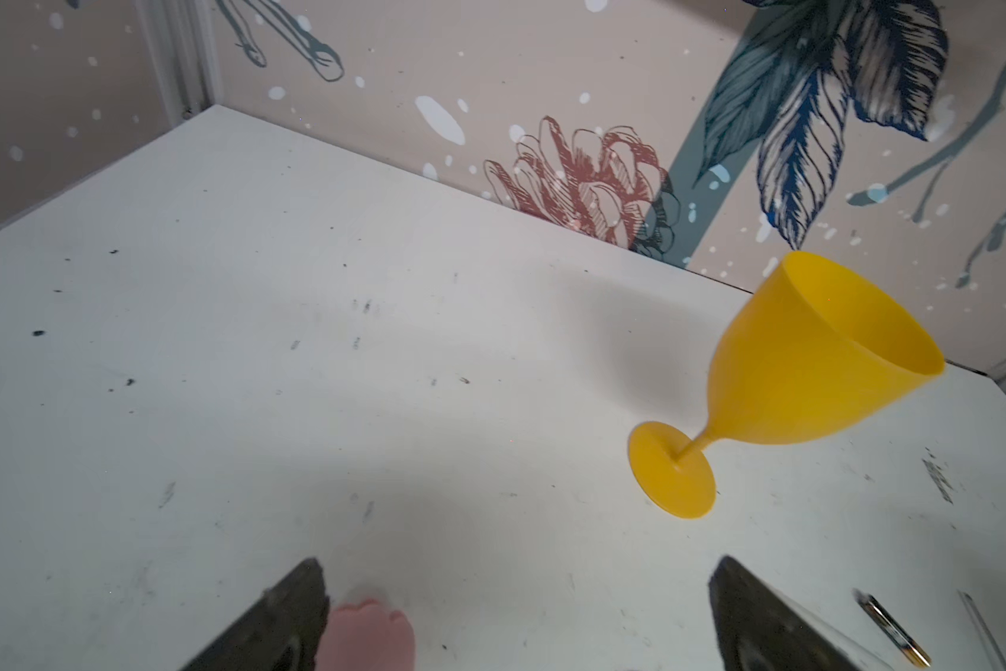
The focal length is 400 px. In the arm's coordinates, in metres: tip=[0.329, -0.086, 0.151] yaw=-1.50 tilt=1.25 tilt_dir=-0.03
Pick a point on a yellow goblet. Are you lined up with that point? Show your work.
Yellow goblet: pixel (811, 375)
Going straight down, the gripper lands at: (421, 669)
Offset right in the image: about 0.148 m
Offset up in the image: about 0.092 m
Image right, in the arm's axes = (cos(yaw), sin(yaw)) = (cos(-1.50), sin(-1.50)) = (0.071, -0.997)
Image up, in the arm's axes = (-sin(yaw), cos(yaw)) = (0.997, 0.071)
Move = offset right * image right + offset up * image up = 0.148 * (0.071, -0.997) + 0.092 * (0.997, 0.071) = (0.102, -0.141) m
New position = tip + move = (0.329, -0.086) + (0.102, -0.141) = (0.431, -0.227) m
Distance to move = sqrt(0.102^2 + (-0.141)^2) = 0.174 m
Lined up (within 0.02 m)? 0.174 >= 0.02, so no
